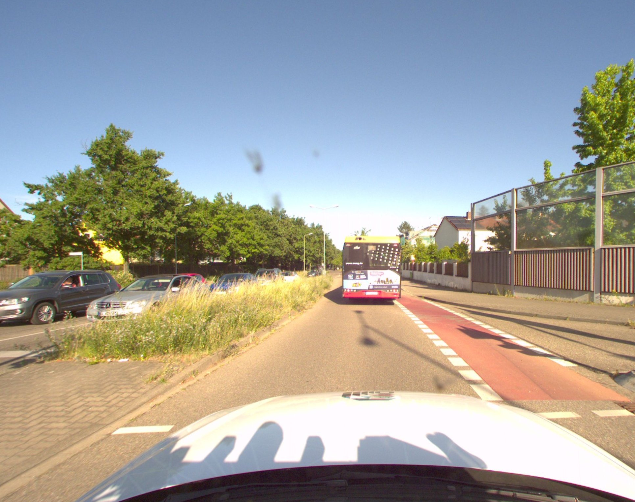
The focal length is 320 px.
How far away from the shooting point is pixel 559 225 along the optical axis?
12840mm

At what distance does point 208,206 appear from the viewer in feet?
129

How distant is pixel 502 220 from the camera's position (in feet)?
52.9

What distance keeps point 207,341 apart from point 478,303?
11730mm

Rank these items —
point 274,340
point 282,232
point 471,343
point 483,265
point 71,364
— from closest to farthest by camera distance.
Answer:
point 71,364
point 471,343
point 274,340
point 483,265
point 282,232

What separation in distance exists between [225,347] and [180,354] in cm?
71

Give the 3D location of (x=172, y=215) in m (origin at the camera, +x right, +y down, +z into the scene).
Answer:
(-12.90, -3.06, 31.85)

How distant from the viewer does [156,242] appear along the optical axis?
101 ft

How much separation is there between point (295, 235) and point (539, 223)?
65291 mm

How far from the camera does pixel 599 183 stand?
36.9 feet

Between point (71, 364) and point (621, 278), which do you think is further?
point (621, 278)

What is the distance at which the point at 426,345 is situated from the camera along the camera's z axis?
247 inches

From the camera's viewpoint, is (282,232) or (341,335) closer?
(341,335)

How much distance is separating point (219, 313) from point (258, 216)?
58458 millimetres

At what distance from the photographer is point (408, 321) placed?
948 centimetres

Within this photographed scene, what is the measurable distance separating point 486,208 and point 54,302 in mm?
19766

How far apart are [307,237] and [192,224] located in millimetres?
38162

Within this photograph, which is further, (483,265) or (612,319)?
(483,265)

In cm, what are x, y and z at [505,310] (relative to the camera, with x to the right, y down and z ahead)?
(719, 223, 1114)

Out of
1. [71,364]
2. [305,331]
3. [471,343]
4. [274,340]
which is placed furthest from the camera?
[305,331]

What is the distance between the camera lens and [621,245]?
10563 mm

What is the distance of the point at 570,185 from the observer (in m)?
12.5

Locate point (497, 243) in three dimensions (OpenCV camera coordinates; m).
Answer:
(10.03, -0.44, 16.55)
